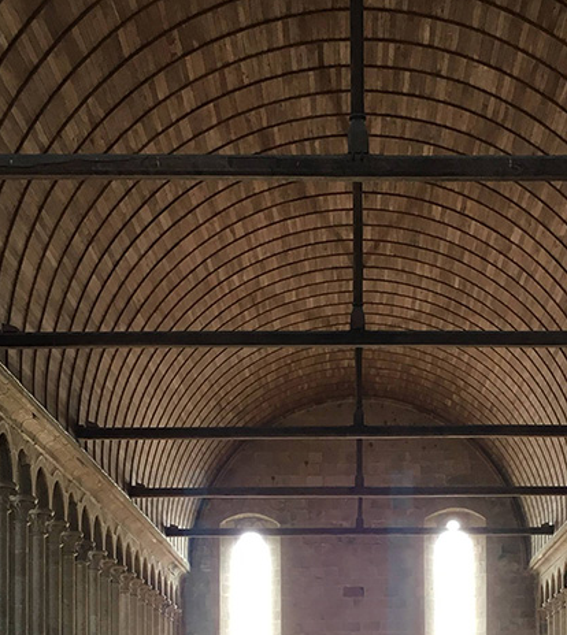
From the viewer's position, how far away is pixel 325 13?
30.3m

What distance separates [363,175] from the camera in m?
20.5

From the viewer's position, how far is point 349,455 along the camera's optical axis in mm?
59357

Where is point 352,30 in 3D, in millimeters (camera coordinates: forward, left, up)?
(21241, -765, 3164)

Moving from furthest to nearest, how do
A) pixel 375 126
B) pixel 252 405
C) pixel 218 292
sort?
pixel 252 405, pixel 218 292, pixel 375 126

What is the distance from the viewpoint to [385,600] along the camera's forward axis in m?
59.1

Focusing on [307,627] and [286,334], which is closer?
[286,334]

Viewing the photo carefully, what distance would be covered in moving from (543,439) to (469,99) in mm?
19501

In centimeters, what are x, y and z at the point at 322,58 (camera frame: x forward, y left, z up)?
(3190, -65, 430)

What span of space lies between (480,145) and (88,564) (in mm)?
13589

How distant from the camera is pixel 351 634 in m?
59.0

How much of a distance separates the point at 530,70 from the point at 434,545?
31298 millimetres

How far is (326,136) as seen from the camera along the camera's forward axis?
115 feet

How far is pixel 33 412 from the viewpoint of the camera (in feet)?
107

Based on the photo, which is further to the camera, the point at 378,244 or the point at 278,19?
the point at 378,244

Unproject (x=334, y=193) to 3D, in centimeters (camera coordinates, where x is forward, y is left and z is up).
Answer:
(3887, -104, 251)

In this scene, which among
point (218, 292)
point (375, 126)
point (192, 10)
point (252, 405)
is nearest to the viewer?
point (192, 10)

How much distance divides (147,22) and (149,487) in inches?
844

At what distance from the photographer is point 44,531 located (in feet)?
118

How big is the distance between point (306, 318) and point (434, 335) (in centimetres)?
1942

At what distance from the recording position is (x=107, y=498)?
43.2 meters

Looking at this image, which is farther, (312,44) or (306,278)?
(306,278)

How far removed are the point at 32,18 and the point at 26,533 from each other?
1180 cm
